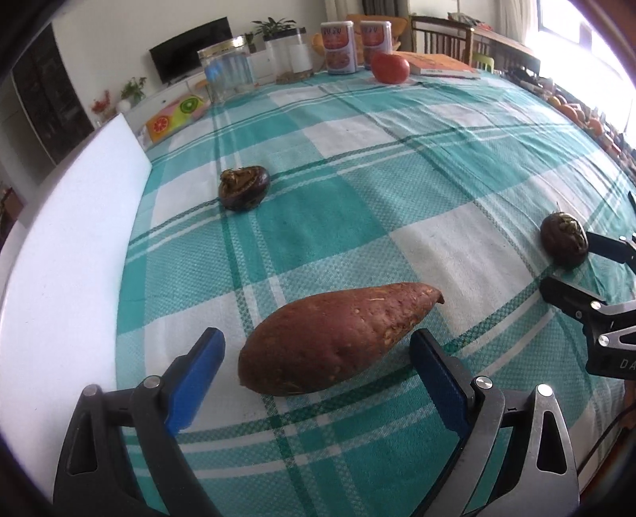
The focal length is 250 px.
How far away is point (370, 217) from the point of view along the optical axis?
0.16 metres

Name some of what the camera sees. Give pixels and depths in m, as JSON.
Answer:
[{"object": "teal-and-white checked cloth", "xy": [357, 191], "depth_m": 0.172}, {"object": "reddish-brown sweet potato", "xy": [338, 338], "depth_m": 0.087}]

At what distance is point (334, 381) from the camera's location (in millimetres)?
87

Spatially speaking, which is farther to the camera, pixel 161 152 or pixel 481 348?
pixel 161 152

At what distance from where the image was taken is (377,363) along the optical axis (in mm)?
109

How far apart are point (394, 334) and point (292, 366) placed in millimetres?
42

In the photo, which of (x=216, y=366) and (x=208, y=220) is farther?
(x=208, y=220)

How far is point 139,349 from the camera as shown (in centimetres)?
12.6

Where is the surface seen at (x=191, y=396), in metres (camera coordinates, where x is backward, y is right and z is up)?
(-0.071, -0.045, -0.049)

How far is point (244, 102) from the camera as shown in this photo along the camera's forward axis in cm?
34.3

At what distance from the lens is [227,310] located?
13.5 centimetres

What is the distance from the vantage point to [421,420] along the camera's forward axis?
0.290 ft

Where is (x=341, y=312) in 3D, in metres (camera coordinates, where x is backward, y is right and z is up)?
(-0.092, 0.010, -0.019)

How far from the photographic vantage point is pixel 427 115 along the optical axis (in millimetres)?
240

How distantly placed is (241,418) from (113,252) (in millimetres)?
173

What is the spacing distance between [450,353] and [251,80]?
475 mm

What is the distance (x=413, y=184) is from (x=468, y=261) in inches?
2.96

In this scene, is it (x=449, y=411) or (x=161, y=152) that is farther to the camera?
(x=161, y=152)
